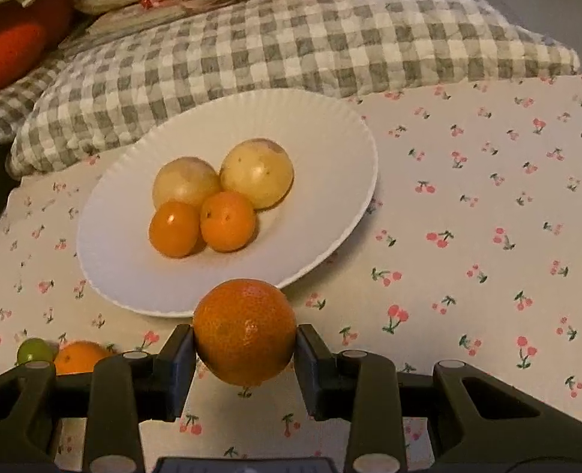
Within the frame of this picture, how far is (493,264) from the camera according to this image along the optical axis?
0.834ft

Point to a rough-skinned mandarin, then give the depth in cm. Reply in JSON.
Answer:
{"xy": [246, 332], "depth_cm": 12.9}

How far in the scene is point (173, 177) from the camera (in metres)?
0.30

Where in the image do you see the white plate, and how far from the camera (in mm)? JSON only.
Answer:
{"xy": [308, 136], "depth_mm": 324}

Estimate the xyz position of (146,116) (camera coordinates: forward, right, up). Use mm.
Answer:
(413, -141, 118)

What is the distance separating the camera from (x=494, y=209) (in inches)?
11.06

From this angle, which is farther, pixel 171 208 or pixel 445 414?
pixel 171 208

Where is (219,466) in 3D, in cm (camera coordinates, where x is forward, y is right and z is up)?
(5.6, -0.9, -3.2)

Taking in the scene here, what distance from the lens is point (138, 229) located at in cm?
31.1

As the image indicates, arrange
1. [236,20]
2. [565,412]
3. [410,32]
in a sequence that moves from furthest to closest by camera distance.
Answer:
[236,20] > [410,32] > [565,412]

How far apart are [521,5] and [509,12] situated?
0.295ft

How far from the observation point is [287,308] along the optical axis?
140 millimetres

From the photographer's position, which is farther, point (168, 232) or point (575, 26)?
point (575, 26)

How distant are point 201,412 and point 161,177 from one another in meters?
0.16

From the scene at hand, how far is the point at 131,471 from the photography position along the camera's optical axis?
0.05 m

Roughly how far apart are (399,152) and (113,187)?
0.22 metres

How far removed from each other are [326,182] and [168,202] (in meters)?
0.10

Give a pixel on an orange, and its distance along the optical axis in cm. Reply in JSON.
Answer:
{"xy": [78, 356], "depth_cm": 23.2}

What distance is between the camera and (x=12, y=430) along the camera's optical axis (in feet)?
0.18

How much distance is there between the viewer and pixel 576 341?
0.679 feet
